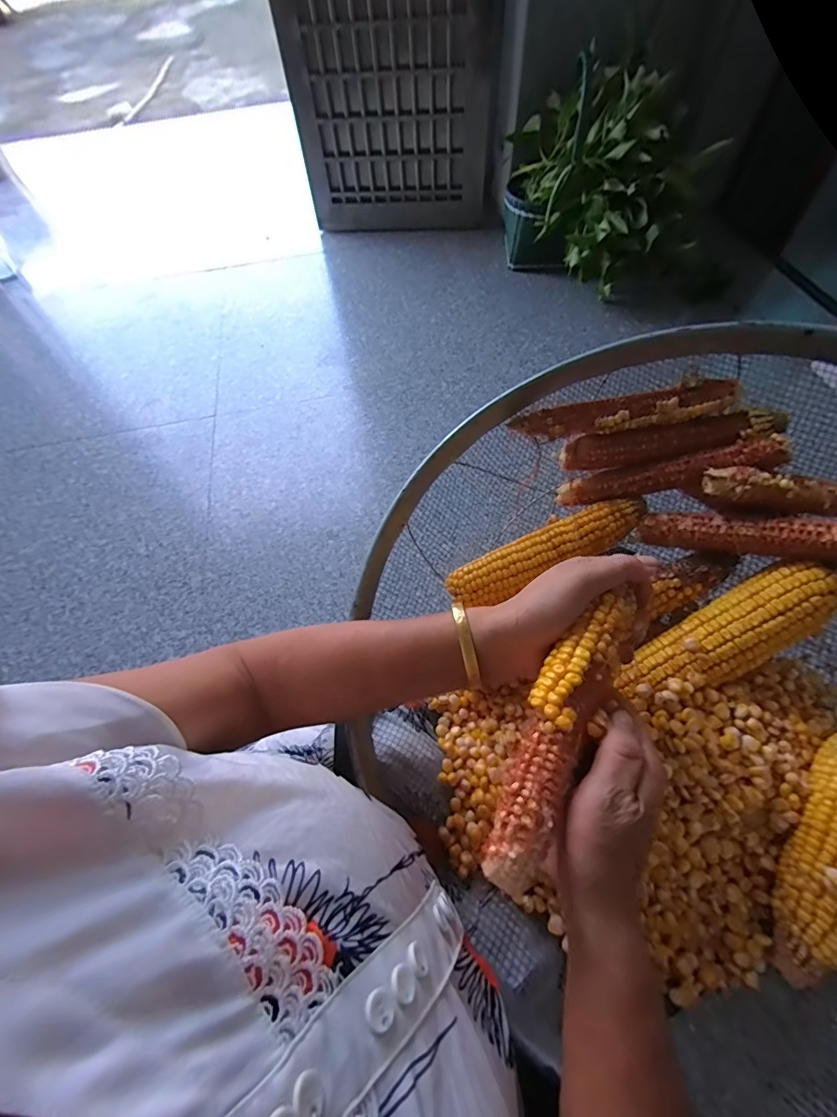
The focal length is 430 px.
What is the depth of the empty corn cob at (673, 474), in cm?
37.6
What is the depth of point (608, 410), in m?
0.366
